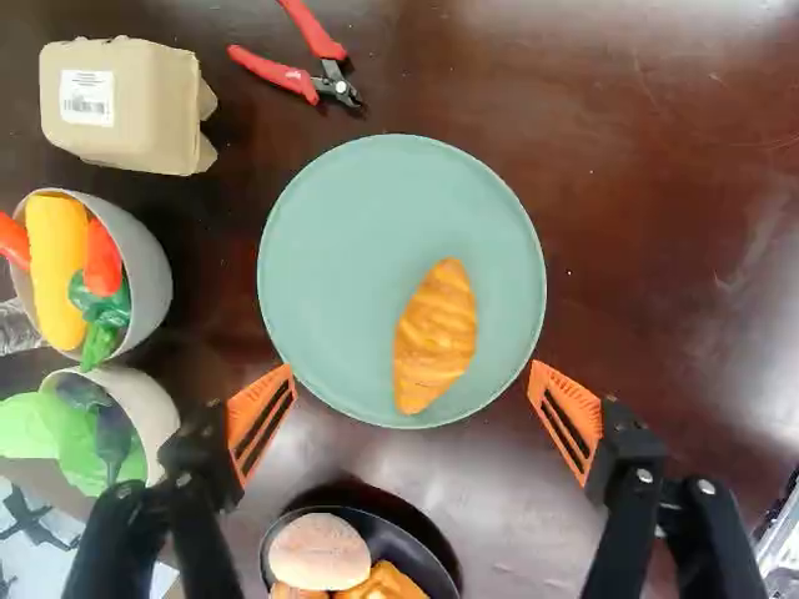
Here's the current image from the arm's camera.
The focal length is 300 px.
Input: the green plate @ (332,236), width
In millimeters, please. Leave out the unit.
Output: 254
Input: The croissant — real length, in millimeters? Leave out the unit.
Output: 114
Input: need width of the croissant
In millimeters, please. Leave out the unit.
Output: 66
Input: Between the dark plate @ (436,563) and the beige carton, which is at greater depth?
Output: dark plate
